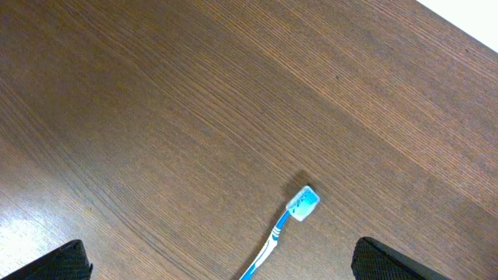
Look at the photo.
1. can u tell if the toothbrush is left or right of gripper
right
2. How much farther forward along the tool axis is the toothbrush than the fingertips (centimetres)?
approx. 18.9 cm
